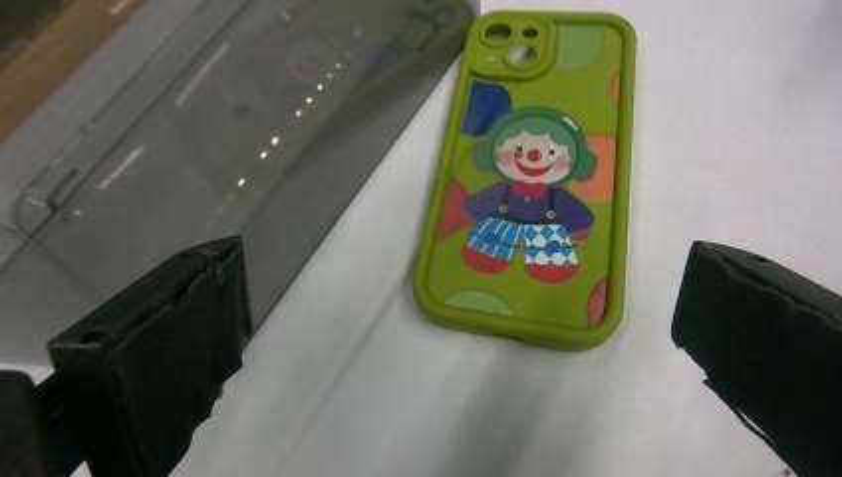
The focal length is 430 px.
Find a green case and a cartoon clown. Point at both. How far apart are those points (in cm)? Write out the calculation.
Green case: pixel (521, 263), depth ≈ 16.0 cm
Cartoon clown: pixel (525, 213), depth ≈ 16.7 cm
Difference across the image ≈ 1.9 cm
Depth difference = 16.7 − 16.0 = 0.7 cm
Total distance = √(difference across the image² + depth difference²) = √(1.9² + 0.7²) = 2.0 cm
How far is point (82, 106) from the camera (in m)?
0.25
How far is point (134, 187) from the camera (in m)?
0.22
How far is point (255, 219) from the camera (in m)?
0.20
